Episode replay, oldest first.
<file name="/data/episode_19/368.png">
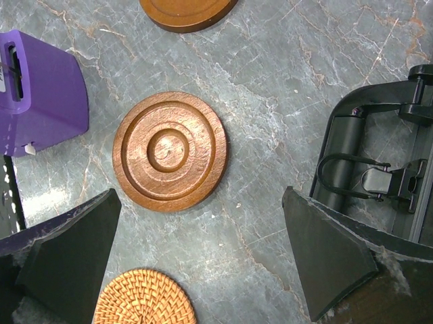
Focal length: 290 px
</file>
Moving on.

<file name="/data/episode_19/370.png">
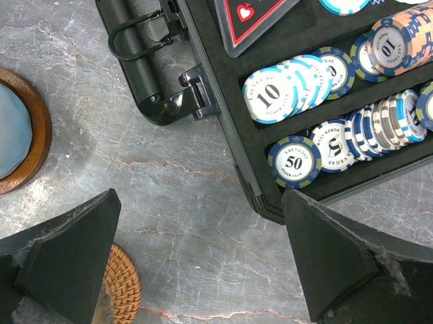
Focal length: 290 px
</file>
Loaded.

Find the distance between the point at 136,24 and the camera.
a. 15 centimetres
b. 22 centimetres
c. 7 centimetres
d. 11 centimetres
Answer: b. 22 centimetres
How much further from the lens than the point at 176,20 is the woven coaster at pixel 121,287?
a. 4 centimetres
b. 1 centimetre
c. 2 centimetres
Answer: a. 4 centimetres
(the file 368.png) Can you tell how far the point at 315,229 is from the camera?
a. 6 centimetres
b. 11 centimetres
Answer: b. 11 centimetres
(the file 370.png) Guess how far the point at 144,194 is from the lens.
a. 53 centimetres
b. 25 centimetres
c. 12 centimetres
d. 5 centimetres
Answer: b. 25 centimetres
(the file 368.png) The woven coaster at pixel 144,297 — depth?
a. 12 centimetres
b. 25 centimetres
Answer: b. 25 centimetres
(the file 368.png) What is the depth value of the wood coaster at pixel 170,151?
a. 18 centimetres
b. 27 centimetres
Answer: b. 27 centimetres
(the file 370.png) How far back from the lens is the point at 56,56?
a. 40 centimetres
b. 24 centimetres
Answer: b. 24 centimetres
